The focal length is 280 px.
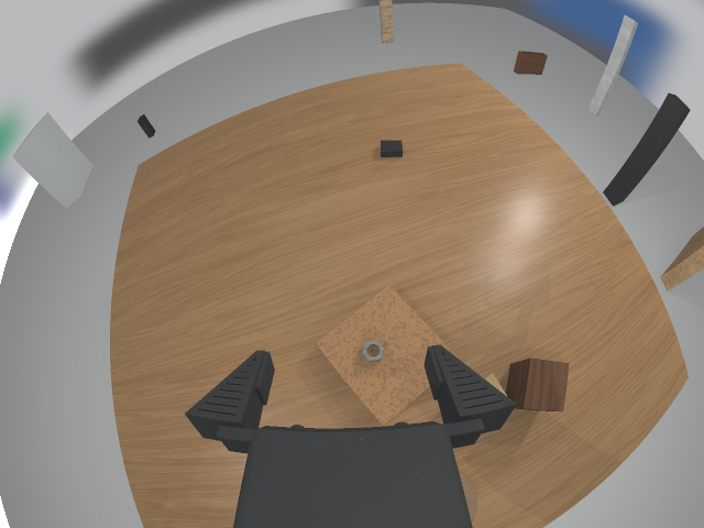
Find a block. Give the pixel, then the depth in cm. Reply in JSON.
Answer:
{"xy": [538, 384], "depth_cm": 17.4}

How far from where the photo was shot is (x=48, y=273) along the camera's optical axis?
4.186ft

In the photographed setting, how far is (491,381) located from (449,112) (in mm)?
404

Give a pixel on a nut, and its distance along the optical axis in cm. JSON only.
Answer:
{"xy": [373, 344], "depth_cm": 22.3}

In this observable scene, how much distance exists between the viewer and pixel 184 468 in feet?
0.662

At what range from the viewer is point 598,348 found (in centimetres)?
21.0

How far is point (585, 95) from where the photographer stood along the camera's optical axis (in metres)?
1.509

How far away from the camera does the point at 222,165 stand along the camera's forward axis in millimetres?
391

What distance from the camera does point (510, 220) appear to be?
0.291 meters

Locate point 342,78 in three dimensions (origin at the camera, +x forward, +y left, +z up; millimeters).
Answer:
(1679, 67, 1331)

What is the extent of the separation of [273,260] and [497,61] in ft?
8.812

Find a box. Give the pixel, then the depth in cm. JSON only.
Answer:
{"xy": [398, 358], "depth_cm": 22.1}

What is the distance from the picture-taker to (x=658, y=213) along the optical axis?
939 mm

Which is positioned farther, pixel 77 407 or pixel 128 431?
pixel 77 407

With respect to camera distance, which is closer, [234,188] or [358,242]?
[358,242]

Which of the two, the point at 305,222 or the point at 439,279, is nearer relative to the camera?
the point at 439,279

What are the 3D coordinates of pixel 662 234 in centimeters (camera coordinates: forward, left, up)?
(87.9, -184.7, 17.3)

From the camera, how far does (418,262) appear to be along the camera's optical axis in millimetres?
281

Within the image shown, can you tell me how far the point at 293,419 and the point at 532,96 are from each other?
7.585ft

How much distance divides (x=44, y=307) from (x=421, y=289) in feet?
8.438
